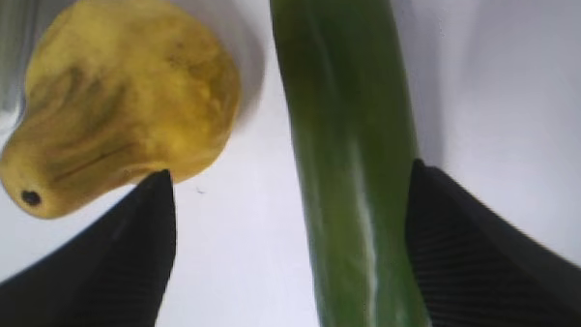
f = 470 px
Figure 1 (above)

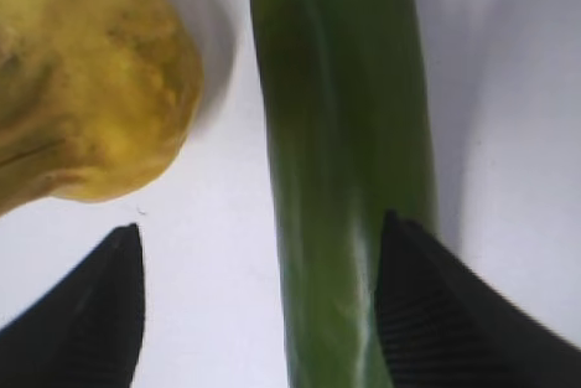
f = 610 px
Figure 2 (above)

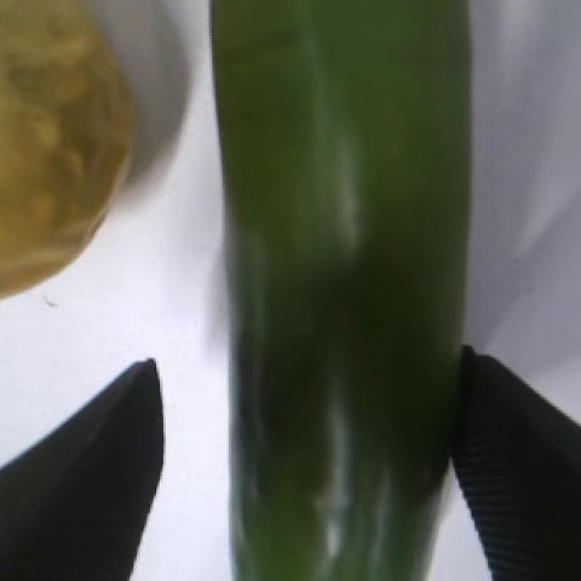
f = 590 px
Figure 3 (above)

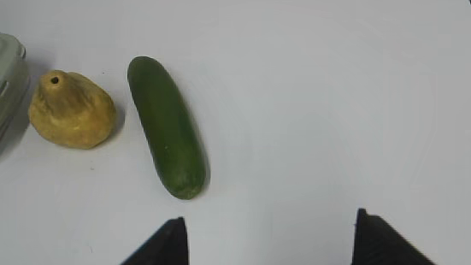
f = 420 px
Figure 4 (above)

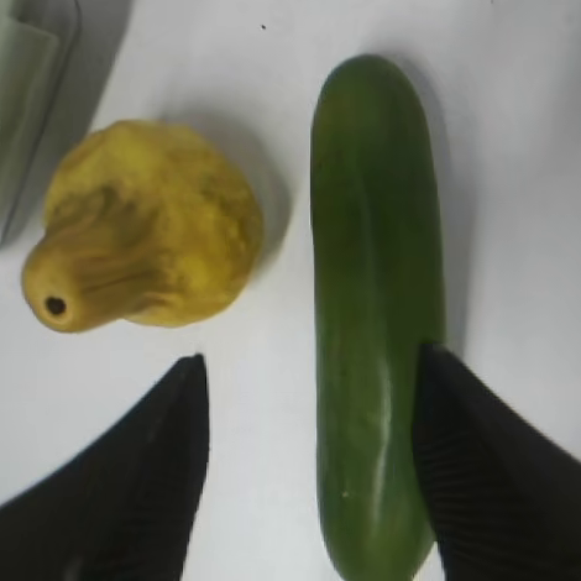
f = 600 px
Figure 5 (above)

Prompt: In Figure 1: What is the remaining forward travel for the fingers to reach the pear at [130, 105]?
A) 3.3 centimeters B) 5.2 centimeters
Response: A) 3.3 centimeters

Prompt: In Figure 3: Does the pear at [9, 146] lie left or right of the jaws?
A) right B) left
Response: B) left

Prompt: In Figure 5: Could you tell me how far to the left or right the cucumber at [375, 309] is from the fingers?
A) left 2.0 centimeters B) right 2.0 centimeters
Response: B) right 2.0 centimeters

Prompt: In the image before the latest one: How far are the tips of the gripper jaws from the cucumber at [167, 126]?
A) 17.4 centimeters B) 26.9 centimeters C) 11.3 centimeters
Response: B) 26.9 centimeters

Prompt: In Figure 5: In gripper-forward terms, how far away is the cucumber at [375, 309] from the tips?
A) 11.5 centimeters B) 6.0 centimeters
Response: B) 6.0 centimeters

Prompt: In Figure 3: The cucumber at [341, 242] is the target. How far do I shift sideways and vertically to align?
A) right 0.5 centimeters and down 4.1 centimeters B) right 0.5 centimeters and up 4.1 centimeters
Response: B) right 0.5 centimeters and up 4.1 centimeters

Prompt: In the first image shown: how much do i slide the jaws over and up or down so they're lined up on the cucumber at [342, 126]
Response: Right 1.6 centimeters and up 0.5 centimeters

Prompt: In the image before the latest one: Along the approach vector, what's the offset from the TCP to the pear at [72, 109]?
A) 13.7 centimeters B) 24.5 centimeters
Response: B) 24.5 centimeters

